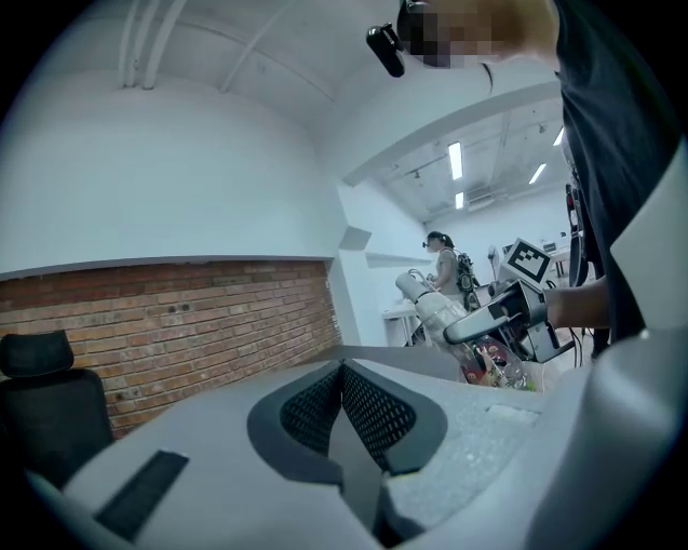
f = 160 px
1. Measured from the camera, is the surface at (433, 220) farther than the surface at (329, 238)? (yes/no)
Yes
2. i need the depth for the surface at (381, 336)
Approx. 1.55 m
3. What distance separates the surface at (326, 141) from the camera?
Approx. 1.49 m
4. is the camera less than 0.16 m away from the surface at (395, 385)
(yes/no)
Yes
